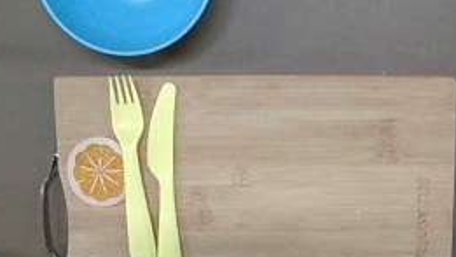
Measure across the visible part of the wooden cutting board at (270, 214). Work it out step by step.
Real span ≈ 32.0 cm
Opposite edges: (69, 214), (451, 214)
Span in pixels = 451 − 69 = 382 px
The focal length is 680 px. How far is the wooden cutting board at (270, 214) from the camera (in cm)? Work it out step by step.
Depth = focal length × real span ÷ span in pixels = 680 × 32.0 ÷ 382 = 57.0 cm
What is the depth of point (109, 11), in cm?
53.0
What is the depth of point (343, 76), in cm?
56.0
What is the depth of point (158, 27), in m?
0.530
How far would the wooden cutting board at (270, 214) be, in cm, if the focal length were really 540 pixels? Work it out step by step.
Depth = focal length × real span ÷ span in pixels = 540 × 32.0 ÷ 382 = 45.2 cm
